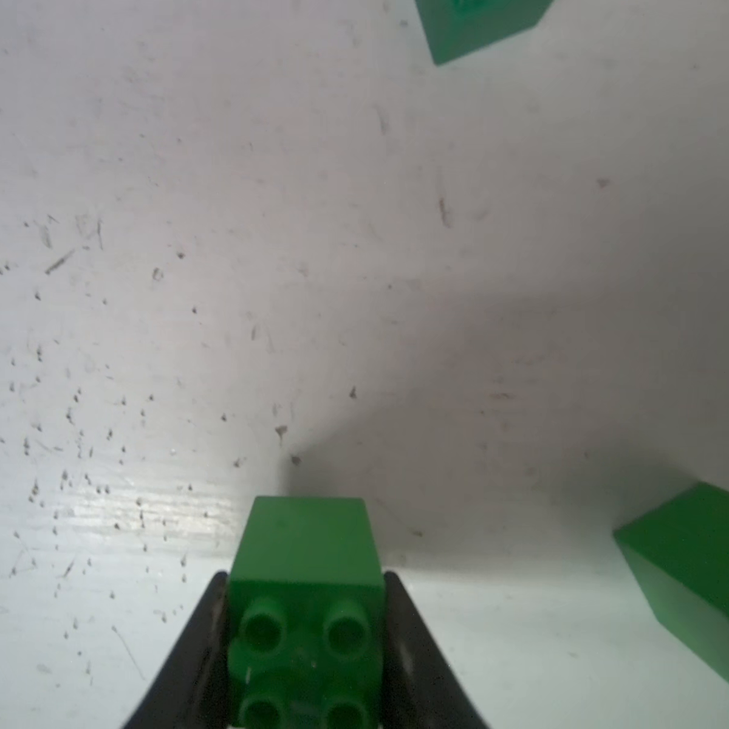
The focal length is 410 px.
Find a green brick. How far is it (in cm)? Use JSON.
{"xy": [306, 583], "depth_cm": 7.6}
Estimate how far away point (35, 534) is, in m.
0.136
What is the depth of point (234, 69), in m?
0.124
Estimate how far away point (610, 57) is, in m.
0.120
